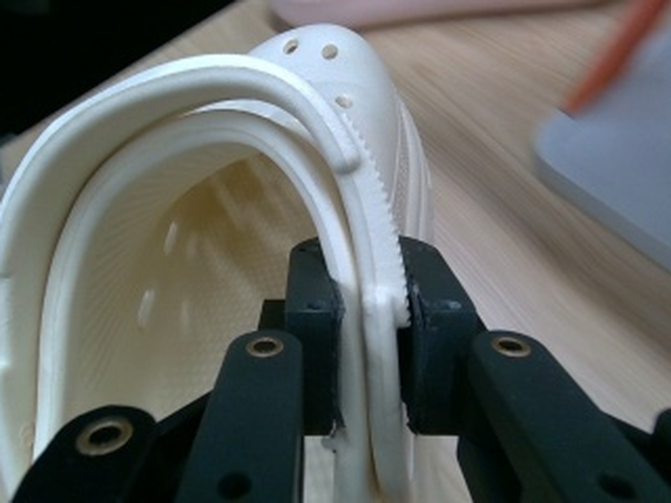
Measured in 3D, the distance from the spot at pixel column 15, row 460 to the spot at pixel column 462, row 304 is 5 inches.
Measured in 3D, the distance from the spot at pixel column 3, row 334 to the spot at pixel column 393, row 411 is 4 inches.
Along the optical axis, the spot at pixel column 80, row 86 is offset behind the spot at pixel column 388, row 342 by 11 inches.
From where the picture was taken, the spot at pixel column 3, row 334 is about 4 inches away.
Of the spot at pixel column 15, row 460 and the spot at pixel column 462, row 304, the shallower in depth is the spot at pixel column 462, row 304.
